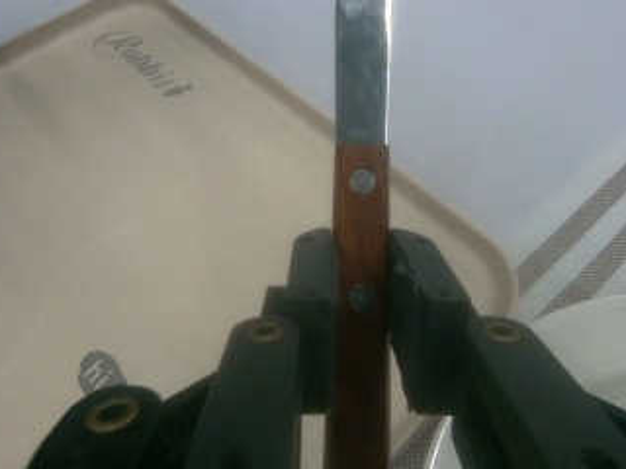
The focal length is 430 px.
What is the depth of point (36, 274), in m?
0.228
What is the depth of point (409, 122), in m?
0.275
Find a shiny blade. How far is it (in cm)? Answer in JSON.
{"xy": [360, 43], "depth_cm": 9.1}
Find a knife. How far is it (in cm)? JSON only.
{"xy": [358, 417], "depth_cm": 8.5}
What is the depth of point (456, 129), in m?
0.269
